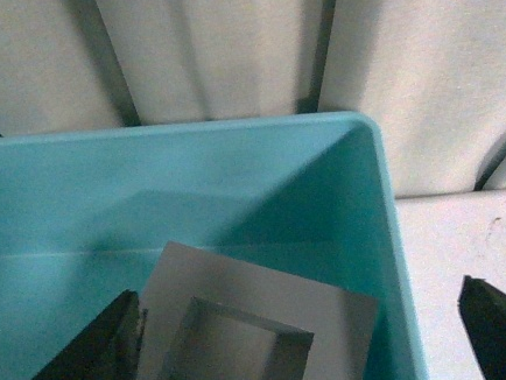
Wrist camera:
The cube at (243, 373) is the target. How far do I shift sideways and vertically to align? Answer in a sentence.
0.008 m to the left and 0.072 m down should do it.
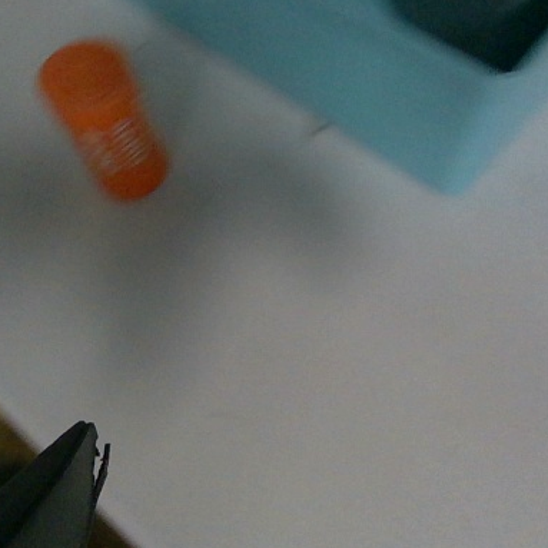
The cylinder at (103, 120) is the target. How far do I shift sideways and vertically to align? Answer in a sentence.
0.086 m to the left and 0.005 m up should do it.
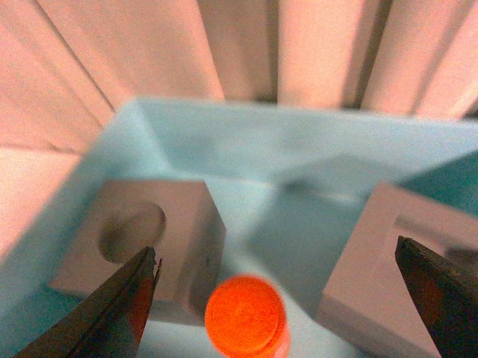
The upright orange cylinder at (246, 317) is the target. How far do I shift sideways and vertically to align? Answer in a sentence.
0.004 m to the left and 0.072 m down should do it.
